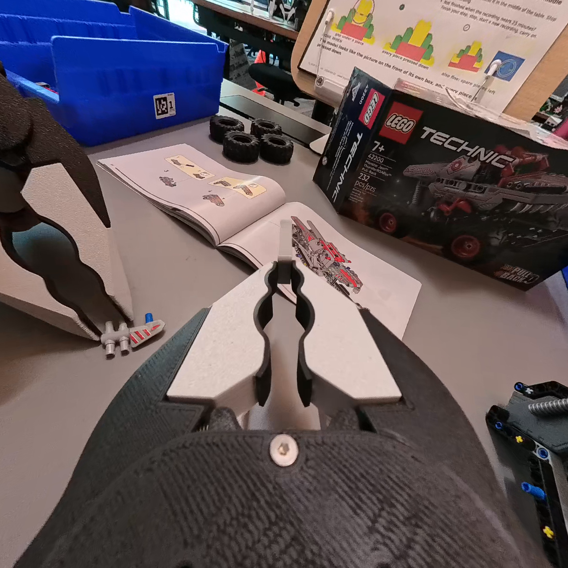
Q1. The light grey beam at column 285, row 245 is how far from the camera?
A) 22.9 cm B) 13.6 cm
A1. B)

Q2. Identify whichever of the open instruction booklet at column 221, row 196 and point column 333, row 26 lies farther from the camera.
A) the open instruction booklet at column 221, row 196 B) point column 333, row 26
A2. B)

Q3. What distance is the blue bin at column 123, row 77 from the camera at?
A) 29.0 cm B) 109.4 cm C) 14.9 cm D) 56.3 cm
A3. A)

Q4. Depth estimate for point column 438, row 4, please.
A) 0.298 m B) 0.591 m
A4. A)

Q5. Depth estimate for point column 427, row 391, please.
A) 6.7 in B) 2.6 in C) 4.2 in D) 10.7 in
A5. B)

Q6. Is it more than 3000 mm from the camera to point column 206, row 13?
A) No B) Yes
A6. A)

